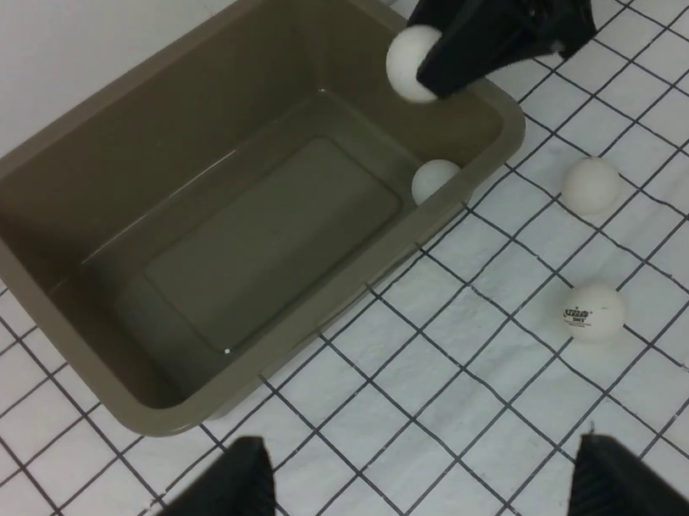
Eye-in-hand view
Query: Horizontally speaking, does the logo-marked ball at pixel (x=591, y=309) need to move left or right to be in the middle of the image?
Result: left
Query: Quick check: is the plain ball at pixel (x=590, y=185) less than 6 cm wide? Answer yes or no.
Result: yes
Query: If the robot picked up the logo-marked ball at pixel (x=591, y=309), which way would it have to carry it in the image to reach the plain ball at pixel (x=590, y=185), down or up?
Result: up
